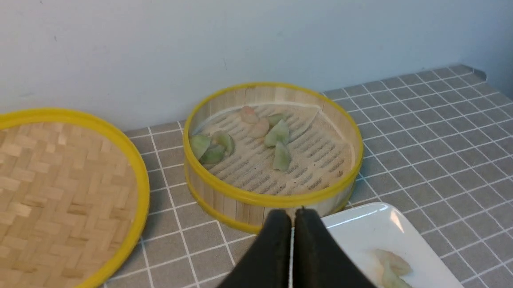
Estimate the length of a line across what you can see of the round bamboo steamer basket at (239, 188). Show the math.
Physical span ≈ 26.3 cm
Edges: (185, 175), (358, 130)
Span in pixels = √((358 − 185)² + (175 − 130)²) = 179 px
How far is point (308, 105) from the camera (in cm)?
67.3
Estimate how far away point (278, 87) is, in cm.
67.3
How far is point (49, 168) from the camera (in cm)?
52.1
